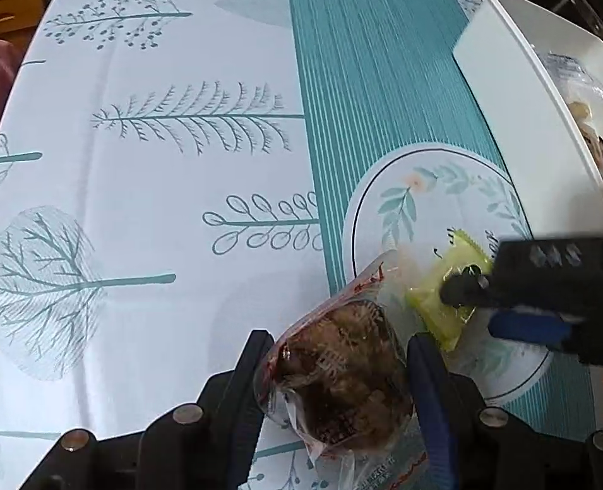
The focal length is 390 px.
Which is nearest the camera out of the surface at (418, 124) and the surface at (460, 252)? Tell me briefly.
the surface at (460, 252)
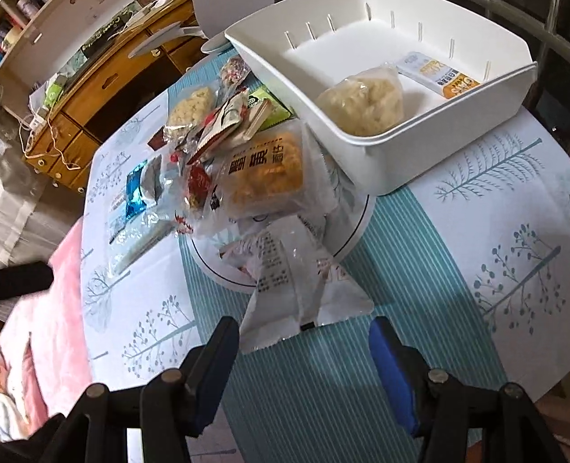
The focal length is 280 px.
Which is nearest the camera out of the surface at (450, 199) and the surface at (196, 405)? Tell me briefly.
the surface at (196, 405)
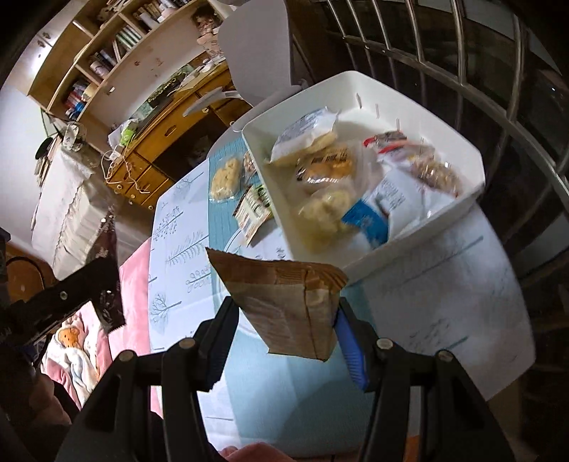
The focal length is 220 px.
Which is nearest the camera out of the surface at (432, 108) and the surface at (343, 411)? Tell me briefly.
the surface at (343, 411)
